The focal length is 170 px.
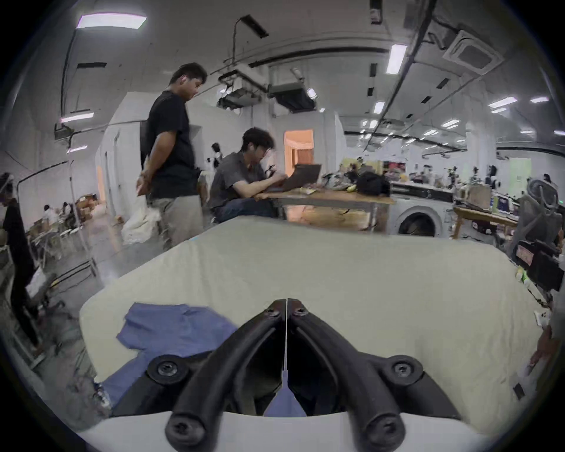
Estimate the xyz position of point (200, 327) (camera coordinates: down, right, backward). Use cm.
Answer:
(23.4, -19.0, -31.1)

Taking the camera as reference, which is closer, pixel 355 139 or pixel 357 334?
pixel 357 334

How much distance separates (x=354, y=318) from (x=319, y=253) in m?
0.336

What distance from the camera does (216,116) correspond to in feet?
13.753

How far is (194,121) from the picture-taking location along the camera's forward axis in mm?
3574

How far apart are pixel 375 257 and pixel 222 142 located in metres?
5.348

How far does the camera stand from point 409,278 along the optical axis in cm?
45.2

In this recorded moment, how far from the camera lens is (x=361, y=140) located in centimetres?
645.8

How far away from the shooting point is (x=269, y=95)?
429.4 centimetres

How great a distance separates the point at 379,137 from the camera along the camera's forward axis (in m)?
6.189

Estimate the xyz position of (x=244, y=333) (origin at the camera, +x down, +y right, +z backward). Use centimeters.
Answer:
(5.3, -1.9, -7.0)

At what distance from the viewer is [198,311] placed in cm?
35.6

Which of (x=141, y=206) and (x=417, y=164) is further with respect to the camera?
(x=417, y=164)

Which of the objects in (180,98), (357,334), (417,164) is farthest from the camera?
(417,164)

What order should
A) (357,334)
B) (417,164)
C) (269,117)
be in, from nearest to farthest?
(357,334) → (269,117) → (417,164)

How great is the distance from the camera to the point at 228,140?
15.774 feet

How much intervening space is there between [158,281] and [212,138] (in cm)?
497.9

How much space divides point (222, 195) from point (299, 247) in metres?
0.880

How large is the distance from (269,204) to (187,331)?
3.944 ft

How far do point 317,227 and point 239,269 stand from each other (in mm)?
559

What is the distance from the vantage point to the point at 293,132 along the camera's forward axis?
5662 mm

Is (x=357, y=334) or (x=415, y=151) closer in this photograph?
(x=357, y=334)

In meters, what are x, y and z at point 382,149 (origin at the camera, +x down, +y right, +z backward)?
(-3.566, 4.607, -6.347)
